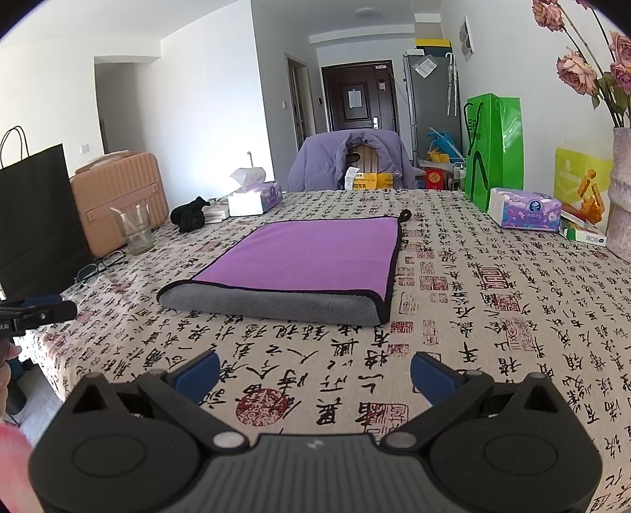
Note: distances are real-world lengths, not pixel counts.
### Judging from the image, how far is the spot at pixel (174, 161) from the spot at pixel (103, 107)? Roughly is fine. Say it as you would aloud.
Six feet.

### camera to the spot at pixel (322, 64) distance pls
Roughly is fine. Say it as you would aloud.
Thirteen feet.

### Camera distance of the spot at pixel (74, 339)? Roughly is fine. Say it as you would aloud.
One foot.

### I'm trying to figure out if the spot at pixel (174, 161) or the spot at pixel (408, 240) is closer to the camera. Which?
The spot at pixel (408, 240).

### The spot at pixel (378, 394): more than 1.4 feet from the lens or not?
No.

